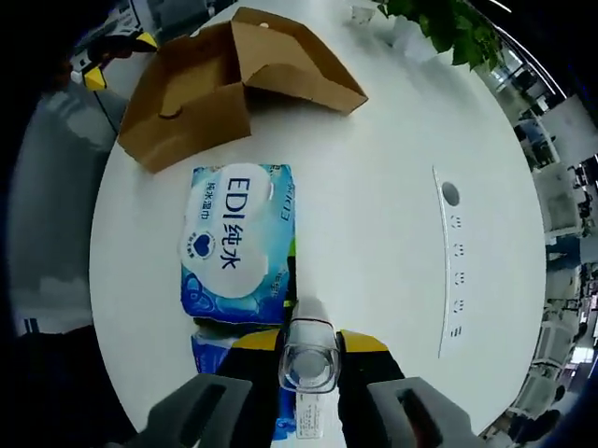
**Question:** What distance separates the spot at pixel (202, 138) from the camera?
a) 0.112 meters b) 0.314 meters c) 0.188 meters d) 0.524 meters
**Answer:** c

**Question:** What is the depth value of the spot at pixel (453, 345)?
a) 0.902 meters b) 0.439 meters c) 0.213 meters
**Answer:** c

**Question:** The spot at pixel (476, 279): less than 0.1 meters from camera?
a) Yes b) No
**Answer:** b

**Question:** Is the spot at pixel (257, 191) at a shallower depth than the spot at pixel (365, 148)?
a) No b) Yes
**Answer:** b

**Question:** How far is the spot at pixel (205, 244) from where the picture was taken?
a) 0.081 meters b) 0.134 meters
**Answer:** b

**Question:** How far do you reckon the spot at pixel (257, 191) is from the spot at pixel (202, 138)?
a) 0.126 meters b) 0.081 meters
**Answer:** a

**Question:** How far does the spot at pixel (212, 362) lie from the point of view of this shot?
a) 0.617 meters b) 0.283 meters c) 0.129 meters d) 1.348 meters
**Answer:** c

